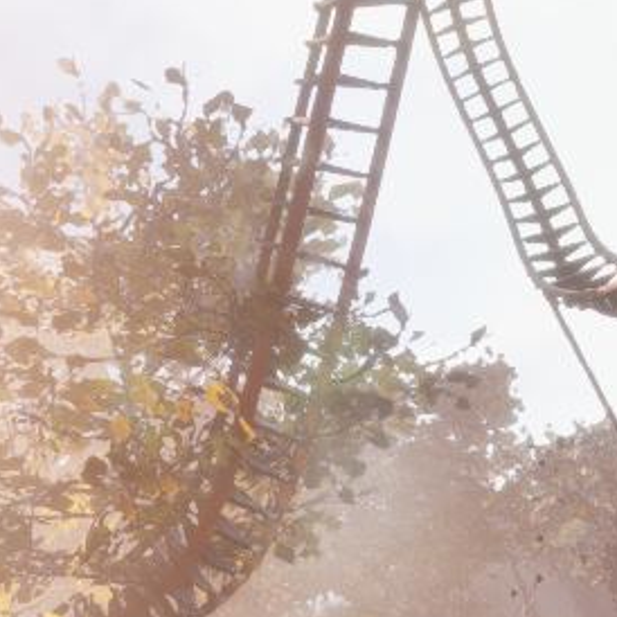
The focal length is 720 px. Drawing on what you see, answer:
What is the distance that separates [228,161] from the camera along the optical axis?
19390 mm

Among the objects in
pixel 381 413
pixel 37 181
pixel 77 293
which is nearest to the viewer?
pixel 77 293

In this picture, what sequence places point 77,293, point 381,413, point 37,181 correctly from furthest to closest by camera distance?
point 381,413, point 37,181, point 77,293

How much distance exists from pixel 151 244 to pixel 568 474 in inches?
2365

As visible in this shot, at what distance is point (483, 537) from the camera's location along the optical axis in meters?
62.3

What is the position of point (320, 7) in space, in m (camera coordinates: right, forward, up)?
(0.26, 15.05, 6.65)

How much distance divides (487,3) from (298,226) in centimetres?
1374

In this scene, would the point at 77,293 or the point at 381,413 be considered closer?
the point at 77,293

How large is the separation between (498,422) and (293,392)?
59.7 metres

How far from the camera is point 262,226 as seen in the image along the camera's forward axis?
22282 mm

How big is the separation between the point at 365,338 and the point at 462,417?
184 ft

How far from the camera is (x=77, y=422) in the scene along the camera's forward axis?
17.1 m

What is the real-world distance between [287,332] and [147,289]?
138 inches

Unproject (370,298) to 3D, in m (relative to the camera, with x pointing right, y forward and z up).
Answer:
(1.47, 17.35, 0.35)

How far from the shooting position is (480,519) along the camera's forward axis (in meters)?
62.3

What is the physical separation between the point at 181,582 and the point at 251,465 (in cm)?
450

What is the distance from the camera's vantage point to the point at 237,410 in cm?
1435

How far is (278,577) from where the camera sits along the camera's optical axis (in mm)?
63966

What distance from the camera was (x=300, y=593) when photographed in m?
84.6

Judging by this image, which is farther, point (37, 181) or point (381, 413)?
point (381, 413)

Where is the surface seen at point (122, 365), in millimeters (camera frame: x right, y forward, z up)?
(-5245, 20709, -1471)

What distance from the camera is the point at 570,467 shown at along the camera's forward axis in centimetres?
6423
